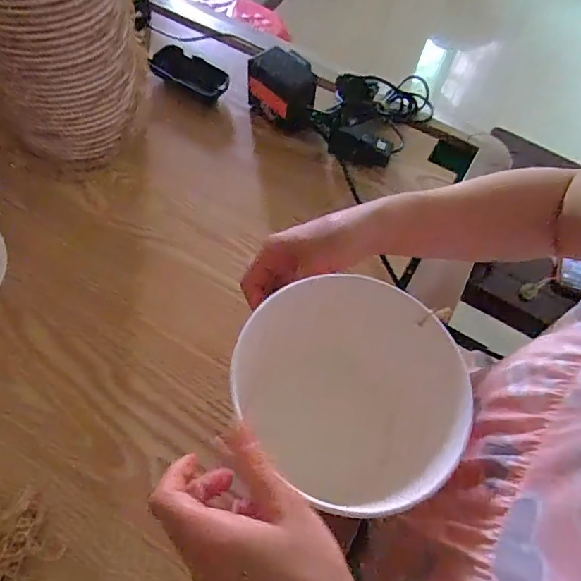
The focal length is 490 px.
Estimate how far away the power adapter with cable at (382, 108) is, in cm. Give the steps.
Endpoints: (328, 120), (430, 120)
Real span ≈ 13.1 cm
Apparent span = 430 - 328 = 102 px
Depth = focal length * real span / apparent span = 490 * 13.1 / 102 = 62.9 cm
